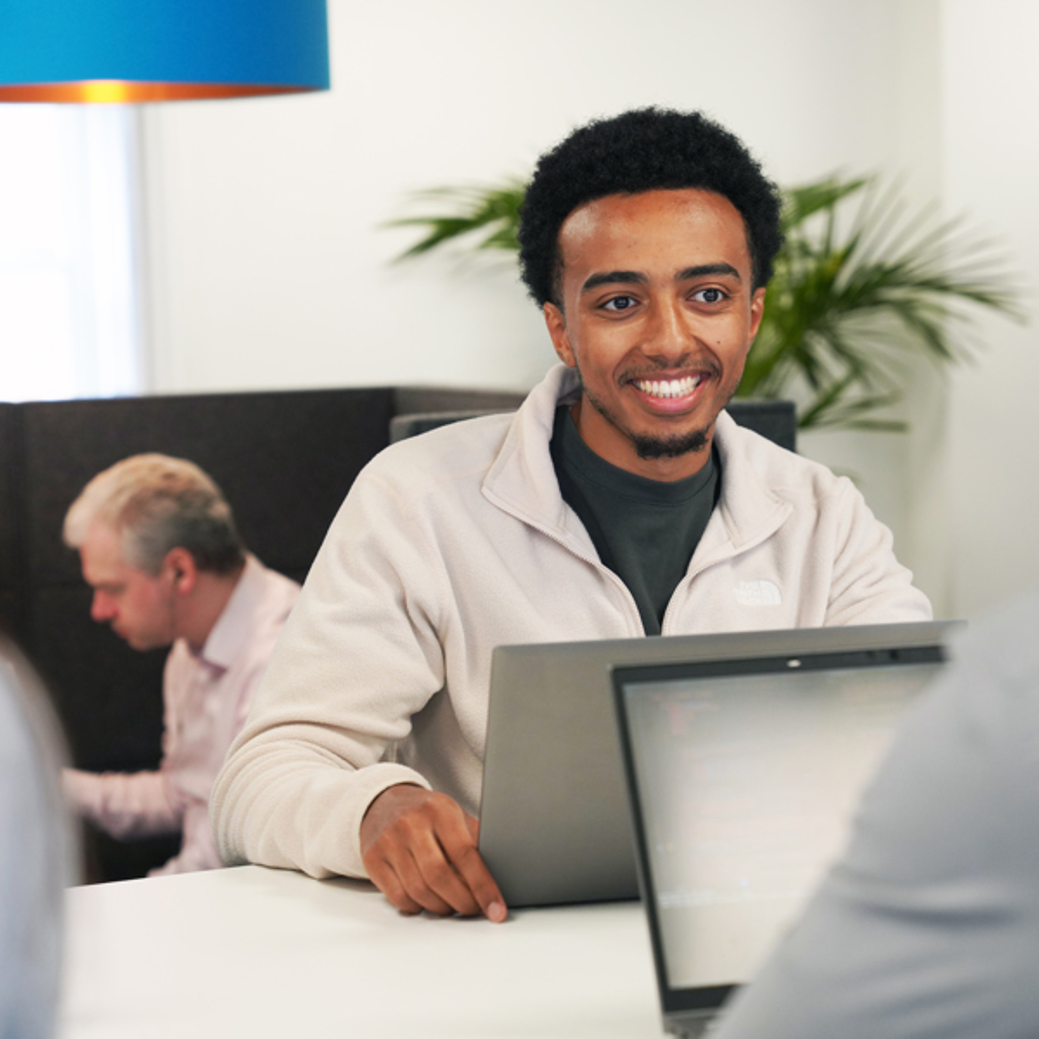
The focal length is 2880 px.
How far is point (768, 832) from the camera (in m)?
1.560
